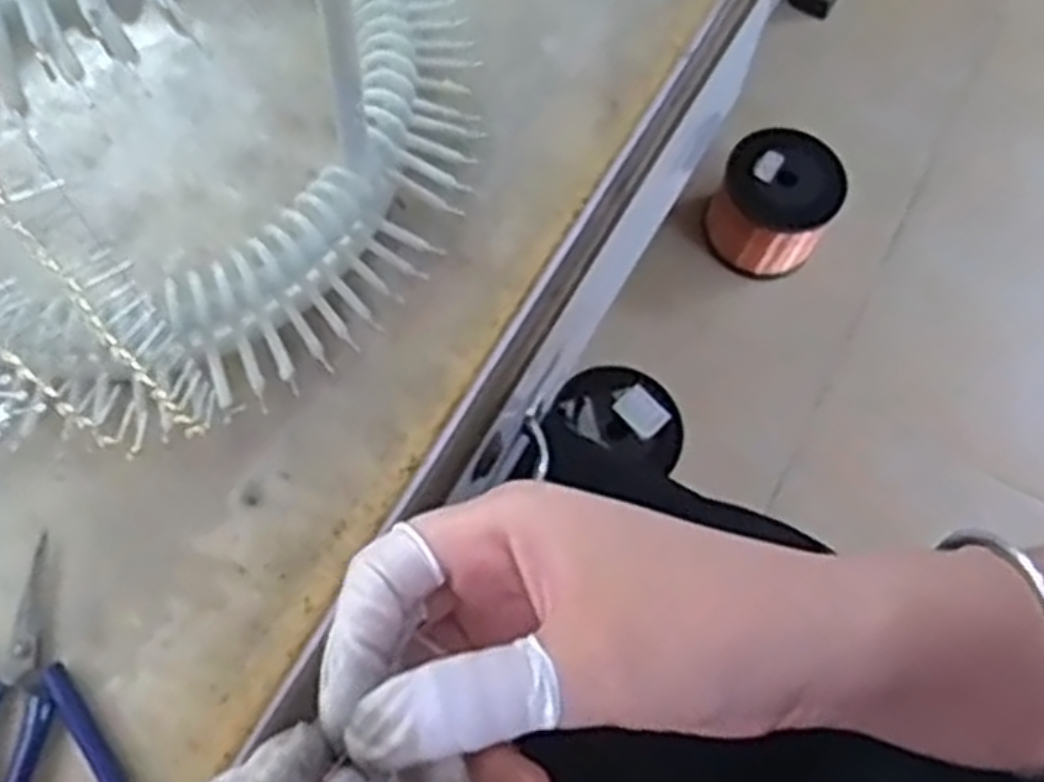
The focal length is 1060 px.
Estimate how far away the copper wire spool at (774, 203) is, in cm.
113.1
